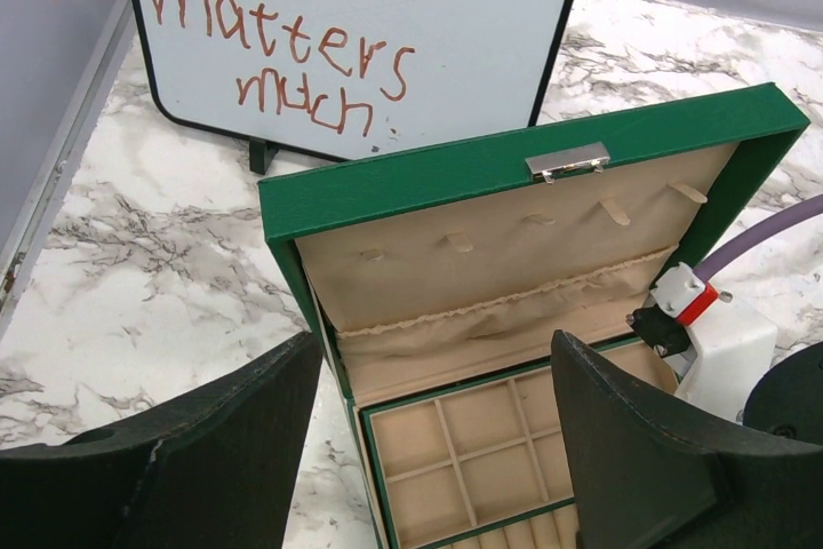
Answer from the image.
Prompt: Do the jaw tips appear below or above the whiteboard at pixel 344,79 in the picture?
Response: below

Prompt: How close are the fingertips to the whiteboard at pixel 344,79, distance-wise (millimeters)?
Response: 280

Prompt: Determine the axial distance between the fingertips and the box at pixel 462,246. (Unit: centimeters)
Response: 6.9

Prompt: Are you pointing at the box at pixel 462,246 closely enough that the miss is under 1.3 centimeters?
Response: no

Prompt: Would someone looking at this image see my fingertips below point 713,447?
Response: no

